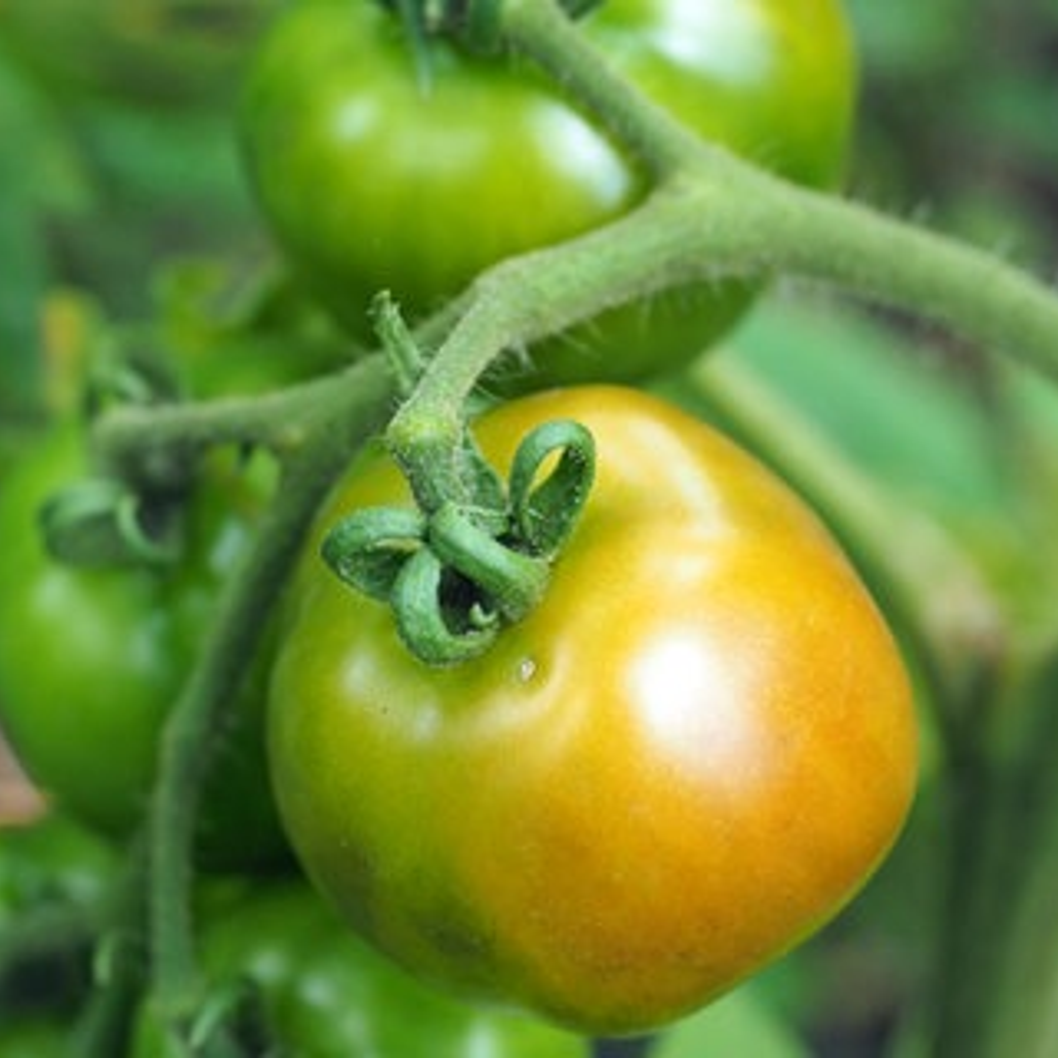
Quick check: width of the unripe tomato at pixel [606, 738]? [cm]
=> Approx. 6.2 centimeters
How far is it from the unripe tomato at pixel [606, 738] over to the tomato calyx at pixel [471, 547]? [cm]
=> Approx. 2.4 centimeters
